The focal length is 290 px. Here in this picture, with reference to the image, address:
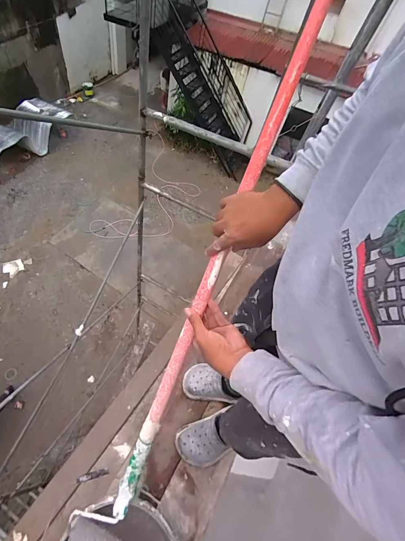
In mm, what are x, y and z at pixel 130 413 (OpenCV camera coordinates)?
(-360, 634, 1520)

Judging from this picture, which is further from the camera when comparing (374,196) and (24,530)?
(24,530)

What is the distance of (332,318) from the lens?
31.7cm

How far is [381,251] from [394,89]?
0.12 metres

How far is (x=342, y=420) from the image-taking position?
35.6 cm

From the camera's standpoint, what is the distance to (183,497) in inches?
42.59

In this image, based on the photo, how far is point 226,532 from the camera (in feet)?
6.85

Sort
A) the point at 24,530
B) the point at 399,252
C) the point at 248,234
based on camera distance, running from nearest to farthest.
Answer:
the point at 399,252, the point at 248,234, the point at 24,530

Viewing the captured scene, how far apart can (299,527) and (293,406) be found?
137.6 centimetres

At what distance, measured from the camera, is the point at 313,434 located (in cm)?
37.1

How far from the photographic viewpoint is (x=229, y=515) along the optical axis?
7.058 feet

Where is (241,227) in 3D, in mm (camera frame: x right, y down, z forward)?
(56, -78, 469)

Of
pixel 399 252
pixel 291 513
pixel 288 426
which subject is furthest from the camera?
pixel 291 513

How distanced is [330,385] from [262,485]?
1.85 metres

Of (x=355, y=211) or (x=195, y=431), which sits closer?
(x=355, y=211)

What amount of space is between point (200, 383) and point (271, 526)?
94.5 centimetres

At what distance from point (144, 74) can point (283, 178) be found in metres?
1.12

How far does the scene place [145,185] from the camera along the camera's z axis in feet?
5.66

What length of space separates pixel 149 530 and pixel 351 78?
1723mm

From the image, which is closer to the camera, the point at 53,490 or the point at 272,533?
the point at 53,490

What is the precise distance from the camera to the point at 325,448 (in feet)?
1.17

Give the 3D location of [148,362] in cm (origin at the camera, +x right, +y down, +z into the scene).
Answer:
(-30.2, 43.4, 162.0)

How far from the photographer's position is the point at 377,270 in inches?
8.61
